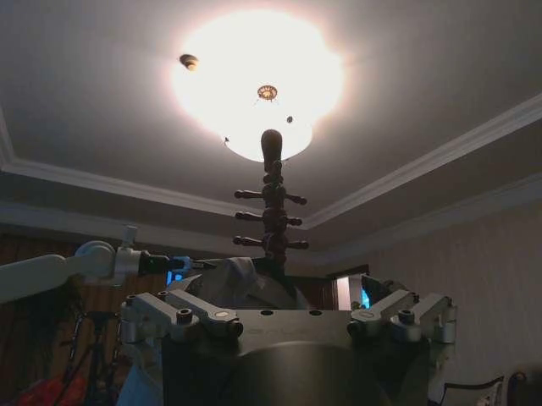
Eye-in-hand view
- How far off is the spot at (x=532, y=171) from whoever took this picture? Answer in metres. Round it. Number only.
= 3.03
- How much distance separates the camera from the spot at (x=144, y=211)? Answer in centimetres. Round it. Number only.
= 388
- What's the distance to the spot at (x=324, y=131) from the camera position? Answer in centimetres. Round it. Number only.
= 269
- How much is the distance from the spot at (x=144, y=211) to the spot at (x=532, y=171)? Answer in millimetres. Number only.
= 3999
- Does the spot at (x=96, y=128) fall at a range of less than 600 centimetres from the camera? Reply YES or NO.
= YES
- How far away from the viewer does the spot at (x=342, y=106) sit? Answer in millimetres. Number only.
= 2413
